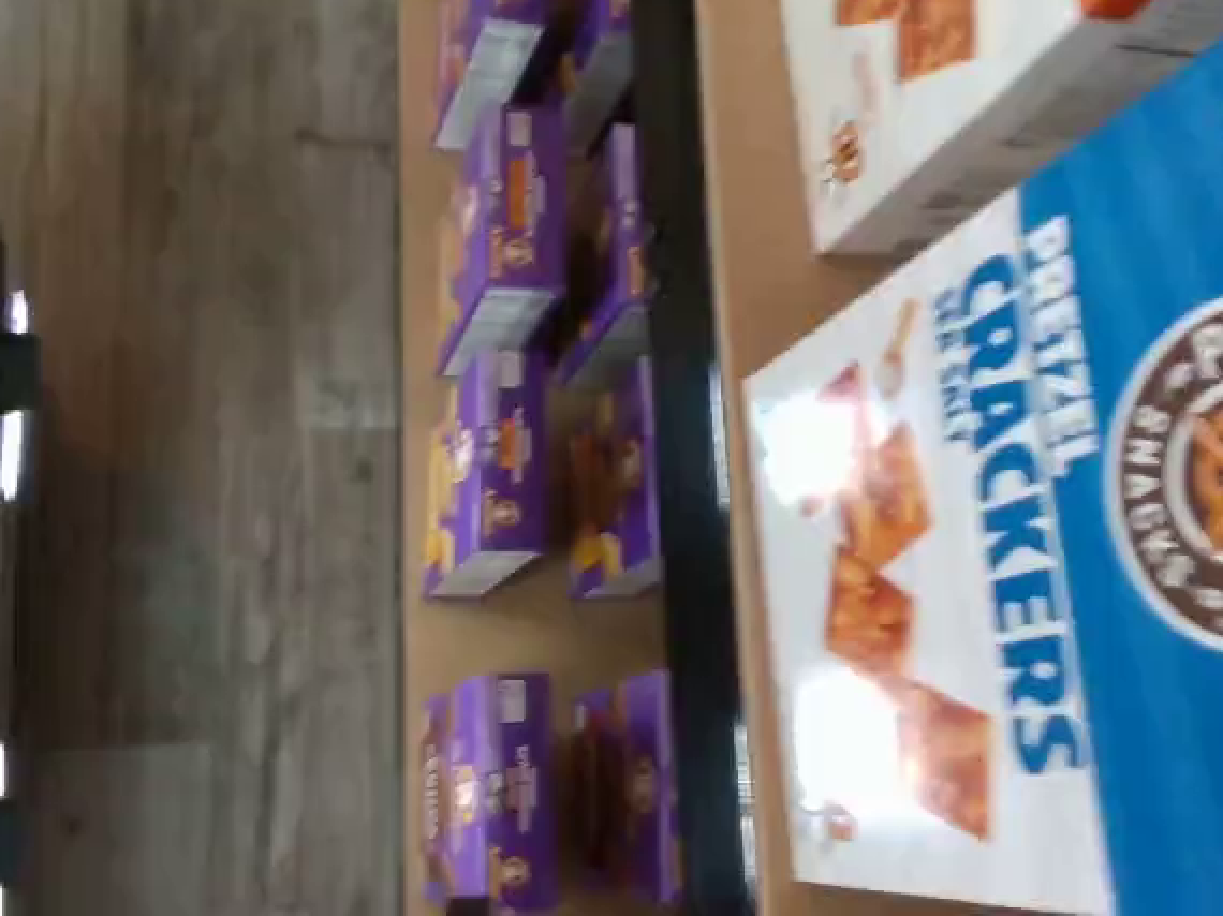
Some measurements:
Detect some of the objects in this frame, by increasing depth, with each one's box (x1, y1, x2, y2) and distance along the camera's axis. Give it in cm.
small purple snack box: [446, 674, 560, 912], 76.4 cm
small purple snack box: [618, 669, 682, 903], 81.9 cm
small purple snack box: [423, 352, 549, 599], 82.0 cm
small purple snack box: [438, 105, 566, 375], 87.1 cm
small purple snack box: [418, 695, 451, 905], 90.9 cm
small purple snack box: [569, 689, 624, 884], 91.7 cm
small purple snack box: [569, 358, 663, 599], 91.8 cm
small purple snack box: [558, 124, 650, 388], 93.3 cm

